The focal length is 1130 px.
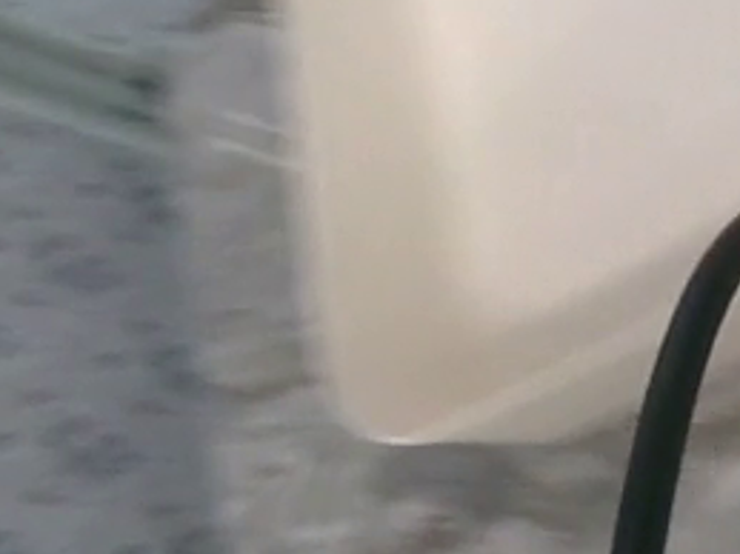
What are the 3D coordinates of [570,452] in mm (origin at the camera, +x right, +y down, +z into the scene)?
(73, 64, 403)

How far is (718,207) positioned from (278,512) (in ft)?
0.877

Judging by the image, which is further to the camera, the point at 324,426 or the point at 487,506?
the point at 324,426

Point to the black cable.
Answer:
(650, 458)

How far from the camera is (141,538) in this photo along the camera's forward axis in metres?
0.622

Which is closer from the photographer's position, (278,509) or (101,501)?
(278,509)

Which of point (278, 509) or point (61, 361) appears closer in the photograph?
point (278, 509)

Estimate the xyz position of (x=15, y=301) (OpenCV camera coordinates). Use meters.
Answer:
(-0.188, 0.015, 0.654)

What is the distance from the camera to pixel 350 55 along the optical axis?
46.9 cm

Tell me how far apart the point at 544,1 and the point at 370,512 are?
0.225 meters

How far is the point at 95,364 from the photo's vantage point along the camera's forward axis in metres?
0.663

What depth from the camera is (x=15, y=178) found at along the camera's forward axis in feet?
2.289

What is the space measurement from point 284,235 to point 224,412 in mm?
95

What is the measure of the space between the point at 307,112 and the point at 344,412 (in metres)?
0.124

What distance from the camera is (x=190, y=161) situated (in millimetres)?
666

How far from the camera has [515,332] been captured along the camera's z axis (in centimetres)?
43.1

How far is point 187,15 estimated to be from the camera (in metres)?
0.712

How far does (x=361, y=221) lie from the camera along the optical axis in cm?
43.4
